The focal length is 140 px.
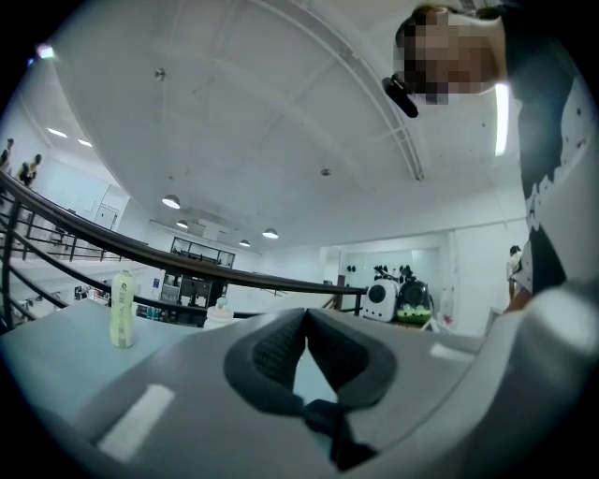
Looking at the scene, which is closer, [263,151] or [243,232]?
[263,151]

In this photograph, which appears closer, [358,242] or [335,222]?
[358,242]

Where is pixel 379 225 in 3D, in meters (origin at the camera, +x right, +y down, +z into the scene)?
(1.850, -0.313, 3.106)

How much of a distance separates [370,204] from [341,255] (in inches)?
100.88

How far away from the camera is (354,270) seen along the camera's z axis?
203.34 inches

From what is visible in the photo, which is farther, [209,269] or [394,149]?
[394,149]

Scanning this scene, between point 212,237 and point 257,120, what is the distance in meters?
5.173

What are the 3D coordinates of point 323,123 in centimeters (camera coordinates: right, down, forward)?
(38.5, -208.2, 209.2)

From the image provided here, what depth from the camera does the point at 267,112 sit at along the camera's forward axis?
1989mm

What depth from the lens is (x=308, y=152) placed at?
9.090ft

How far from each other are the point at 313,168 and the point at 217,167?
270.0 centimetres

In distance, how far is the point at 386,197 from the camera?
3.103m

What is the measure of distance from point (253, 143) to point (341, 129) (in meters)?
1.874

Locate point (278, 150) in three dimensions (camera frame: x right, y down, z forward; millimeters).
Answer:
(-520, -1984, 2814)

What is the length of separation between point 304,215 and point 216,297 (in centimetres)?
477.7

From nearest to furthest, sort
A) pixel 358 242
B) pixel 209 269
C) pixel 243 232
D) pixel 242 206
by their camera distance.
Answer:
pixel 209 269 → pixel 358 242 → pixel 242 206 → pixel 243 232

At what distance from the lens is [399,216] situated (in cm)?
279.1

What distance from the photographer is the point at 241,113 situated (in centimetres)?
199.9

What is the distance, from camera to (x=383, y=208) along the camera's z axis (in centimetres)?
311.4

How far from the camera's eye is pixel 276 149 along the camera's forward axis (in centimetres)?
279.9

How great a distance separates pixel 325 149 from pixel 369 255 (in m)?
3.951

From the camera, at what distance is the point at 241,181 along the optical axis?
3924 millimetres

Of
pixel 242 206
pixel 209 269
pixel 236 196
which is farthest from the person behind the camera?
pixel 242 206
